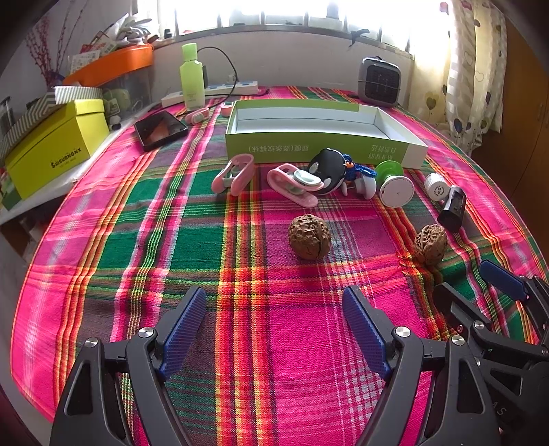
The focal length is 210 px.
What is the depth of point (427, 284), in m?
0.12
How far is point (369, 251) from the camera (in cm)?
14.0
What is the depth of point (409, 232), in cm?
15.2
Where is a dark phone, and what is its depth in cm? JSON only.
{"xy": [159, 129], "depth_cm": 27.9}
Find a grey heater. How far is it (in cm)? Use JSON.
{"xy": [378, 76], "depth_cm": 37.7}
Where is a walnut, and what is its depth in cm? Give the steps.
Location: (309, 236)
Endpoints: (309, 213), (309, 259)
Span in the image = 259 − 213 = 46 px
Real span ≈ 2.9 cm
Distance = focal length × real span / span in the image = 210 × 2.9 / 46 = 13.2 cm
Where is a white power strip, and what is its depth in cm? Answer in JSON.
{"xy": [243, 89], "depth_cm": 42.6}
